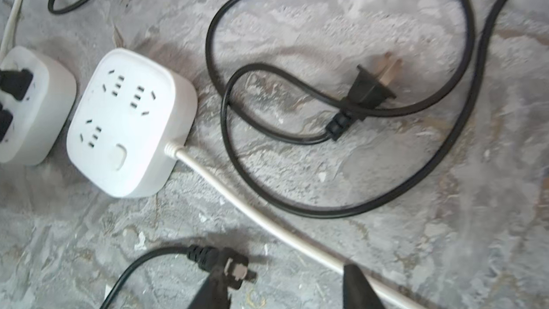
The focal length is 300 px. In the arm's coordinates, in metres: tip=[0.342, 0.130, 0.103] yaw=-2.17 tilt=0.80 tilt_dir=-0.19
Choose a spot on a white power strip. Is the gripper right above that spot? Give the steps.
White power strip: pixel (138, 105)
Where the gripper would land: (347, 243)
Gap right in the picture ≈ -0.149 m
Gap up in the picture ≈ 0.087 m
Picture right, in the arm's axes = (cos(yaw), sin(yaw)) = (cos(-2.17), sin(-2.17)) = (-0.564, -0.826)
Picture up, in the arm's axes = (-sin(yaw), cos(yaw)) = (0.826, -0.564)
Move = gap right * picture right + gap up * picture up = -0.149 * (-0.564, -0.826) + 0.087 * (0.826, -0.564) = (0.156, 0.074) m
Target = tip + move = (0.342, 0.130) + (0.156, 0.074) = (0.498, 0.204) m
Length of the move = sqrt(0.156^2 + 0.074^2) = 0.173 m
Lined up (within 0.02 m)? 0.173 >= 0.02, so no
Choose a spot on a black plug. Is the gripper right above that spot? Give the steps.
Black plug: pixel (211, 258)
Where the gripper would land: (347, 243)
Gap right in the picture ≈ -0.083 m
Gap up in the picture ≈ -0.010 m
Picture right, in the arm's axes = (cos(yaw), sin(yaw)) = (cos(-2.17), sin(-2.17)) = (-0.564, -0.826)
Picture up, in the arm's axes = (-sin(yaw), cos(yaw)) = (0.826, -0.564)
Move = gap right * picture right + gap up * picture up = -0.083 * (-0.564, -0.826) + (-0.010) * (0.826, -0.564) = (0.039, 0.074) m
Target = tip + move = (0.342, 0.130) + (0.039, 0.074) = (0.381, 0.204) m
Length of the move = sqrt(0.039^2 + 0.074^2) = 0.084 m
Lined up (within 0.02 m)? 0.084 >= 0.02, so no
